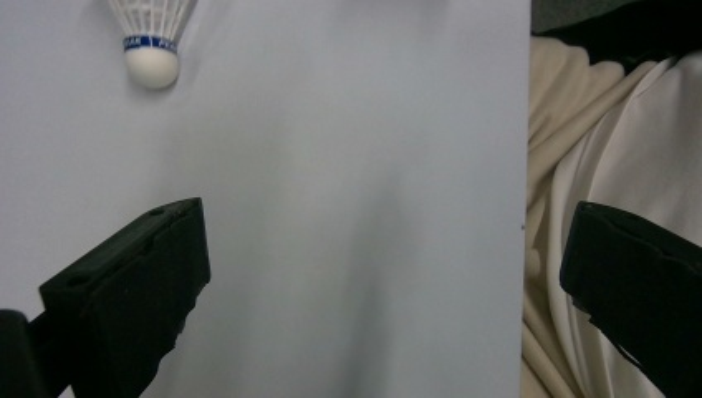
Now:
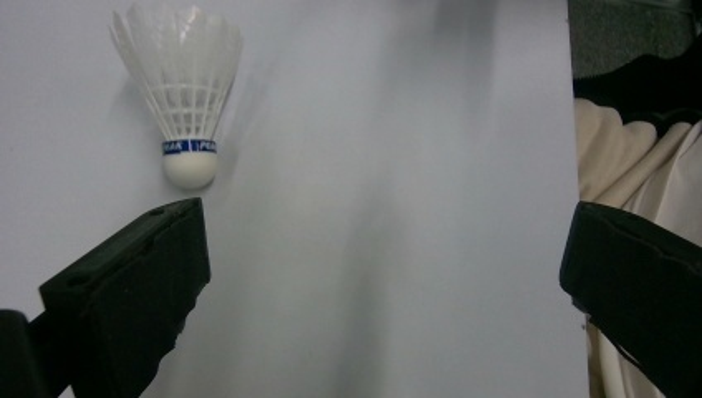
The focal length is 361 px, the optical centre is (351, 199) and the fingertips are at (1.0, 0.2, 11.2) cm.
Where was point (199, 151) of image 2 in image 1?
[159, 48]
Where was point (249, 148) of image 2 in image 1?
[211, 58]
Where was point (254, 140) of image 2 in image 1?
[215, 51]
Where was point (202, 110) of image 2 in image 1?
[162, 8]
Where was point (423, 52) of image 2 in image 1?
out of view
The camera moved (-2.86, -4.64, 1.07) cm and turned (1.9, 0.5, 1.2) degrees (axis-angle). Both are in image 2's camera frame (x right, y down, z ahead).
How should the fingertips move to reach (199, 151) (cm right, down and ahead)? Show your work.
Match in image 1: (159, 48)
Lens distortion: small
With the camera's turn undone = (159, 48) rotated by (-1.9, -0.5, -1.2) degrees = (154, 65)
Parallax in y = 65 - 151 = -86 px
Pixels from centre = 65 - 199 = -134 px
Depth = (focal length * move down - pixels from centre * move ahead) / parallax = (361 * (-4.64) - (-134) * 1.07) / (-86) = (-1675.04 - (-143.38)) / (-86) = -1531.66 / (-86) = 17.8 cm
Right of the camera = (x - centre x) * depth / focal length = (199 - 351) * 17.8 / 361 = -7.5 cm
Down from the camera = (y - centre y) * depth / focal length = (151 - 199) * 17.8 / 361 = -2.4 cm
From the fingertips = (right, down, depth) - fingertips = (-7.5, -2.4, 17.8) - (1.0, 0.2, 11.2) = (-8.5, -2.6, 6.6) cm
Between the fingers? no
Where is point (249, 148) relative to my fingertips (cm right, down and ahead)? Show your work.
Match in image 1: (211, 58)
Lens distortion: small
With the camera's turn undone = (211, 58) rotated by (-1.9, -0.5, -1.2) degrees = (206, 74)
Parallax in y = 74 - 148 = -74 px
Pixels from centre = 74 - 199 = -125 px
Depth = (focal length * move down - pixels from centre * move ahead) / parallax = (361 * (-4.64) - (-125) * 1.07) / (-74) = (-1675.04 - (-133.75)) / (-74) = -1541.29 / (-74) = 20.8 cm
Right of the camera = (x - centre x) * depth / focal length = (249 - 351) * 20.8 / 361 = -5.9 cm
Down from the camera = (y - centre y) * depth / focal length = (148 - 199) * 20.8 / 361 = -2.9 cm
From the fingertips = (right, down, depth) - fingertips = (-5.9, -2.9, 20.8) - (1.0, 0.2, 11.2) = (-6.9, -3.1, 9.6) cm
Between the fingers? no
